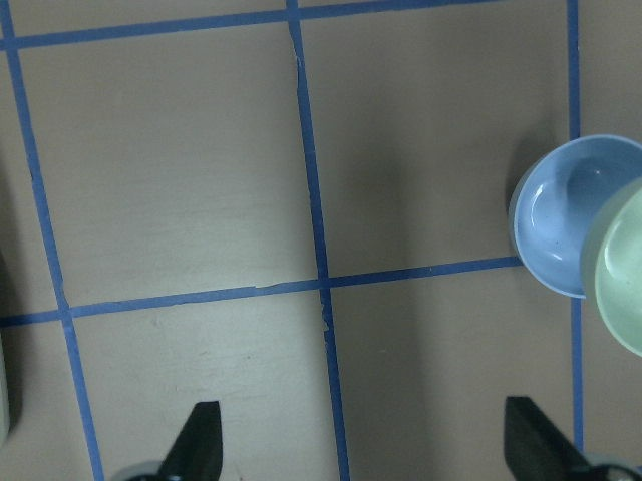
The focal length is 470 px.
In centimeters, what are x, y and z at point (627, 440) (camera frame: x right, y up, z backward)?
(31.0, -20.2, -47.1)

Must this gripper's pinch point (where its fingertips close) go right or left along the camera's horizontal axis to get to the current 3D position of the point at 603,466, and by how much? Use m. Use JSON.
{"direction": "right", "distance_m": 0.051}

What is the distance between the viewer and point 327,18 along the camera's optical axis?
395 millimetres

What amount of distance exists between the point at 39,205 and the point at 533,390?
492 millimetres

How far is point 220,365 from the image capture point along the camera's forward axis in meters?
0.438

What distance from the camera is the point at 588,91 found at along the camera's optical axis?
0.415 metres

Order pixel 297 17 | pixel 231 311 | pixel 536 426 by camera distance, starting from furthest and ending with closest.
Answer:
pixel 231 311 > pixel 297 17 > pixel 536 426

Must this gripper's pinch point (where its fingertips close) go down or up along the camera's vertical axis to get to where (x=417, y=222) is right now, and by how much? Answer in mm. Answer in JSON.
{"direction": "up", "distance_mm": 75}

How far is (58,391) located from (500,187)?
452mm

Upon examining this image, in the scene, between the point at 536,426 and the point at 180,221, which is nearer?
the point at 536,426

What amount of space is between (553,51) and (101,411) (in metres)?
0.528

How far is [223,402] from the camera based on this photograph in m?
0.444

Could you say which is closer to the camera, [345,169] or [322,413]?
[345,169]

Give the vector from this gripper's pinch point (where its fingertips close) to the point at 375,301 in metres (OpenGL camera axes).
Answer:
(0.036, 0.002, -0.275)

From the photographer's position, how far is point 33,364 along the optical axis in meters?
0.430

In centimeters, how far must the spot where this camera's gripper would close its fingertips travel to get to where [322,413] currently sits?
31.0

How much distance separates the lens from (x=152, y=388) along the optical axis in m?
0.439

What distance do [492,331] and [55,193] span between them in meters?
0.418

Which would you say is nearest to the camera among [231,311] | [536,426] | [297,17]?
[536,426]

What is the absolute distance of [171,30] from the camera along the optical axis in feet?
1.284

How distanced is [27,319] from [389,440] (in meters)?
0.359

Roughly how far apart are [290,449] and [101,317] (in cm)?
21.9

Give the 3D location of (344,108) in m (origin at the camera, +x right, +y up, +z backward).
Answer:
(0.018, 0.117, -0.407)

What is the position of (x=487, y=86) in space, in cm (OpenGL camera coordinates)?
(14.4, 13.7, -41.0)

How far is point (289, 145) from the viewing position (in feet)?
1.345

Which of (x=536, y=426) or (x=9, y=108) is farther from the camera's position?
(x=9, y=108)

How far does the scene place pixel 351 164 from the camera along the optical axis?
0.415m
